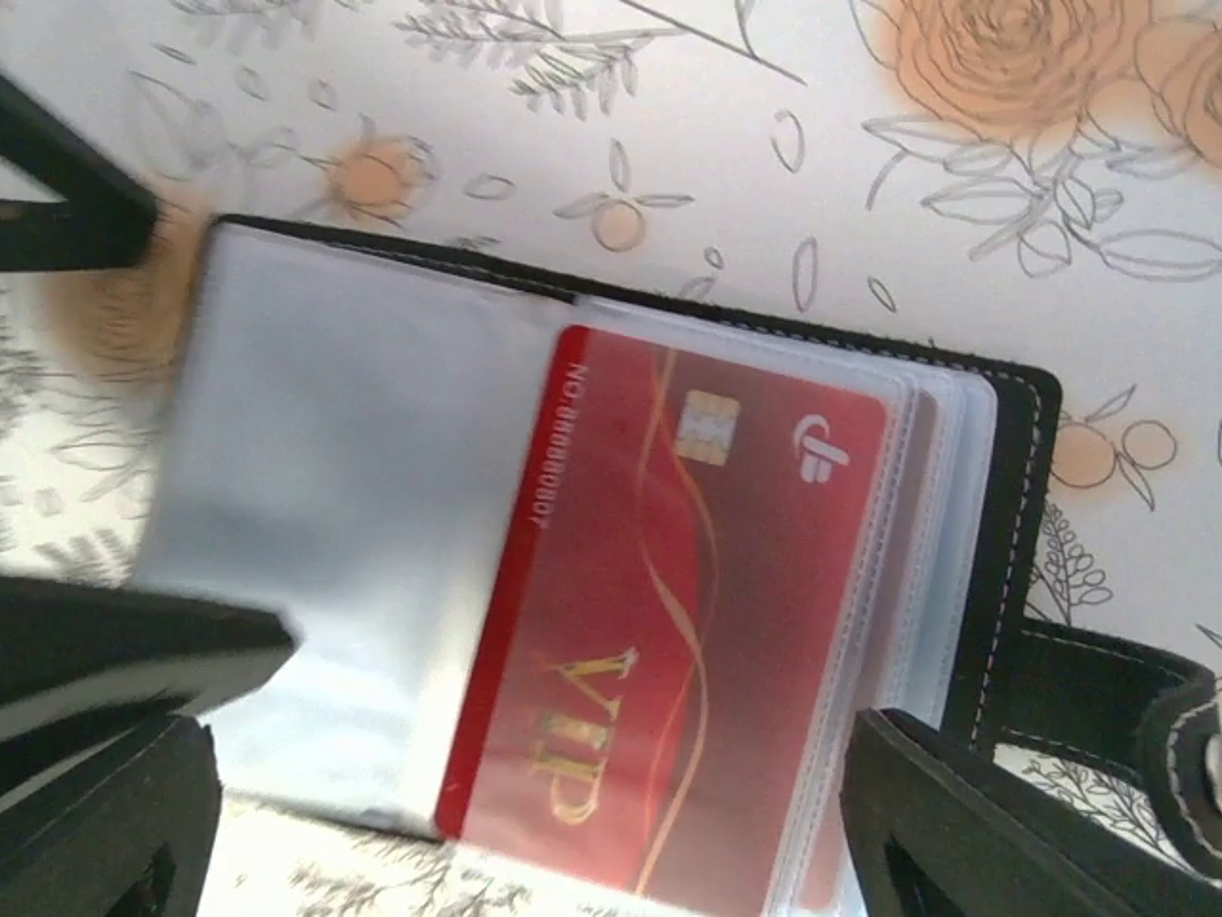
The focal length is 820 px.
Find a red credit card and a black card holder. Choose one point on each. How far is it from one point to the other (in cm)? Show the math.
Red credit card: pixel (699, 476), depth ≈ 13.1 cm
Black card holder: pixel (1066, 692), depth ≈ 13.2 cm
Gap in the image plane ≈ 7.0 cm
Depth gap = 13.2 - 13.1 = 0.1 cm
Distance = √(gap in the image plane² + depth gap²) = √(7.0² + 0.1²) = 7.0 cm
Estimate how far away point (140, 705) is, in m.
0.102
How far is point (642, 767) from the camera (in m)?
0.130
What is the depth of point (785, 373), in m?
0.131
